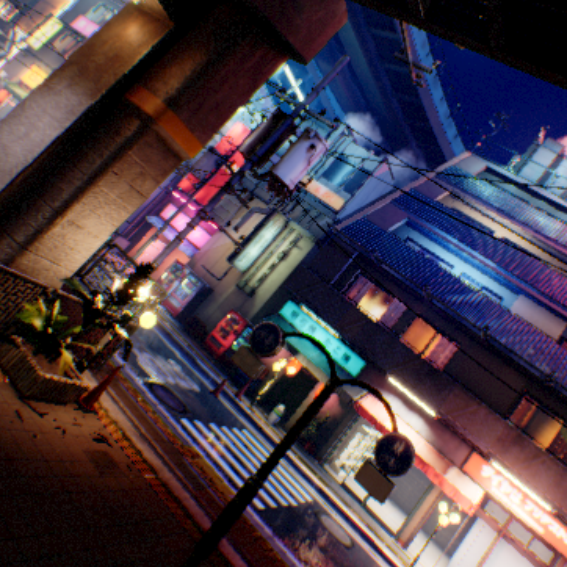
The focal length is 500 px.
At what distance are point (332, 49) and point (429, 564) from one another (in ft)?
132

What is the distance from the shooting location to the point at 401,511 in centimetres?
2325

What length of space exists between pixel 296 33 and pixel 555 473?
48.7 ft

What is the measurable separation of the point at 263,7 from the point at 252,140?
5.20 m

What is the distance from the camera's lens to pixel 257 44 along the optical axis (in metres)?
9.77

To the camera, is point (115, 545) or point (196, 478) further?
point (196, 478)

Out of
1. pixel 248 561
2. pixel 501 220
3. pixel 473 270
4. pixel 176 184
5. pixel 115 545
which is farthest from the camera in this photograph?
pixel 176 184

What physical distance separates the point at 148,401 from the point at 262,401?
9643 millimetres

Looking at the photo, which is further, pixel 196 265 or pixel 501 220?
pixel 196 265

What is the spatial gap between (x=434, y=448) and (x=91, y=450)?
1286cm

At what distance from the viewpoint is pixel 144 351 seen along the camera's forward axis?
56.2 ft

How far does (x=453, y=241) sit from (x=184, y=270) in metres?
13.1

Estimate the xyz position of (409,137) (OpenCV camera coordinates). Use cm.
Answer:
(1260, -1472, 4752)

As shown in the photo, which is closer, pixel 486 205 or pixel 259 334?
pixel 259 334

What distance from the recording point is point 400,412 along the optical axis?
61.4 feet

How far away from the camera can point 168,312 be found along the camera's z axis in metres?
24.9

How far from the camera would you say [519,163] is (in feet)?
86.2

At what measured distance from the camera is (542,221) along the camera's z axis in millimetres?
22493

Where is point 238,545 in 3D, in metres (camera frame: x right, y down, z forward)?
(-0.68, 4.47, 9.43)

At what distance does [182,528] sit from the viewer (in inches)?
329

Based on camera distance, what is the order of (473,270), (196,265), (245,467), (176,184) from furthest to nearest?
1. (176,184)
2. (196,265)
3. (473,270)
4. (245,467)

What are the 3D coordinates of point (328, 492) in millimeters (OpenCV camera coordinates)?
(1569, 6675, 17018)

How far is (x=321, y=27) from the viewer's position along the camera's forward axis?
32.3 feet
